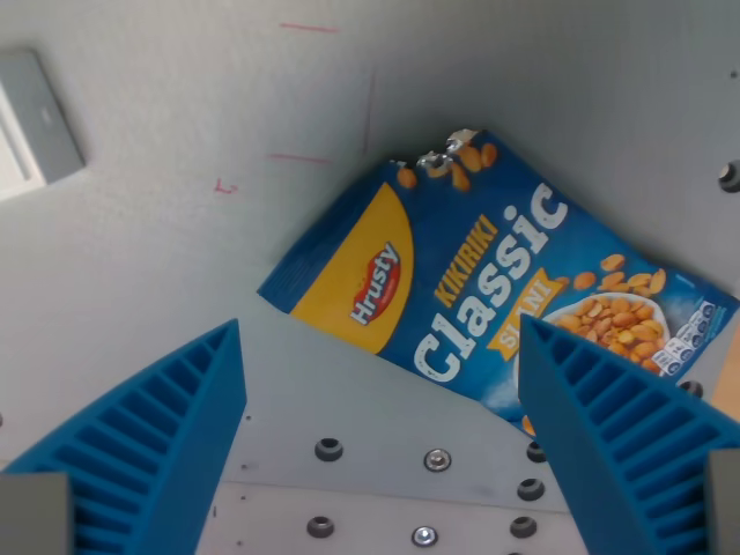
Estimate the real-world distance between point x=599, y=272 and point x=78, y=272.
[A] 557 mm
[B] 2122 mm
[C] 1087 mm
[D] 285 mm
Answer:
[D] 285 mm
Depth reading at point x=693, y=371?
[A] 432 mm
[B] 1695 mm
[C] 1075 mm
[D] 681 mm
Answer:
[A] 432 mm
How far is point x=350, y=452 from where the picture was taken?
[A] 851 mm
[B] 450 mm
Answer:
[B] 450 mm
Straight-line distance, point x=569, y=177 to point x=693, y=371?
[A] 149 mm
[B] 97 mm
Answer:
[A] 149 mm
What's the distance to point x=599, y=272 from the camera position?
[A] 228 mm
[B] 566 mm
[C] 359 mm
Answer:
[C] 359 mm
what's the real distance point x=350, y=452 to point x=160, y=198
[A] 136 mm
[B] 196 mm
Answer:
[B] 196 mm
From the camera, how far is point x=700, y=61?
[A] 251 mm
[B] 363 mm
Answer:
[B] 363 mm
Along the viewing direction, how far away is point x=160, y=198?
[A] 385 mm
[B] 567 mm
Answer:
[A] 385 mm
